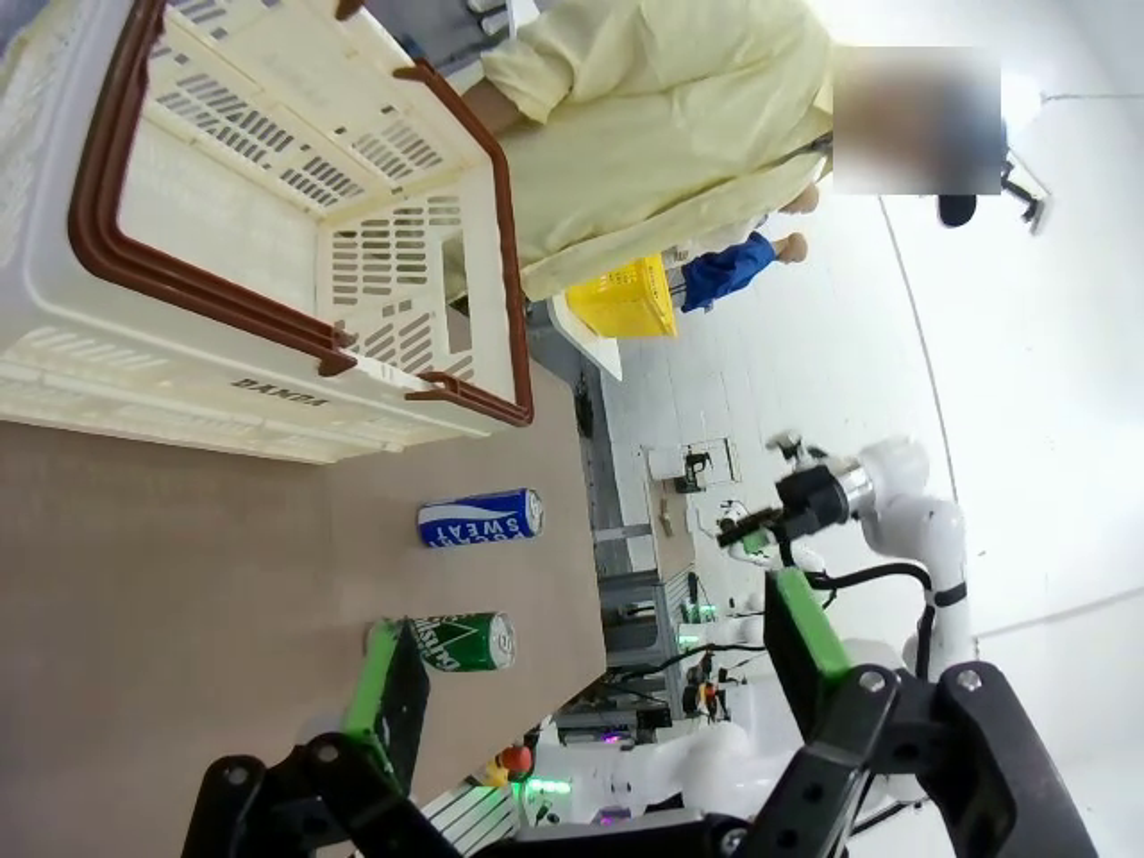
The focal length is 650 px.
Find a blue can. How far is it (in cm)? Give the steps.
Pixel: (503, 517)
Opposite edges: (419, 524), (542, 512)
Apparent span = √((542 - 419)² + (524 - 512)²) = 124 px
Physical span ≈ 13.4 cm
Depth = focal length · physical span / apparent span = 650 · 13.4 / 124 = 70.2 cm
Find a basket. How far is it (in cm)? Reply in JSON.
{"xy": [240, 183], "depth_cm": 47.9}
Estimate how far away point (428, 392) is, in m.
0.358
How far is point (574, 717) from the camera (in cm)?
301.9
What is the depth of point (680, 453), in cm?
301.8
